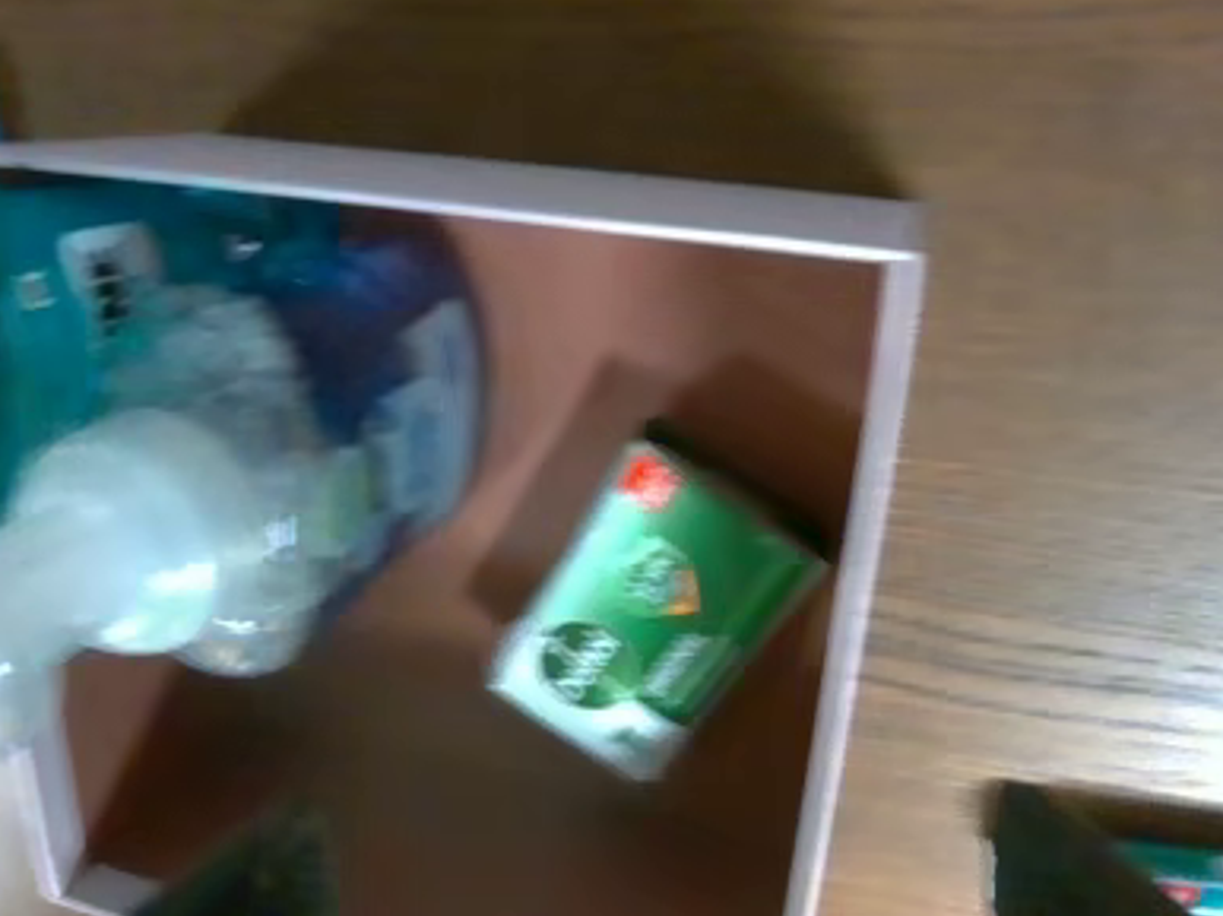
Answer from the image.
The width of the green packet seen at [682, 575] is 55 millimeters.
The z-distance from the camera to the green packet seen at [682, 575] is 261 millimeters.
